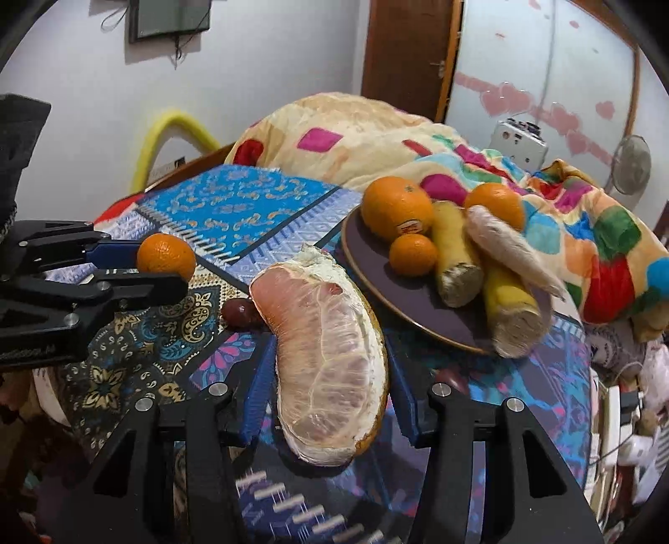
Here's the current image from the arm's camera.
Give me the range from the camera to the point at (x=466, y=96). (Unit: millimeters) ~1333mm
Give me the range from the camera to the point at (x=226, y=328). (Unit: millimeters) ~149mm
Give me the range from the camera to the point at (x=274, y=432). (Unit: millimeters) ~107mm
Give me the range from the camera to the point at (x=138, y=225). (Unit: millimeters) ~228mm
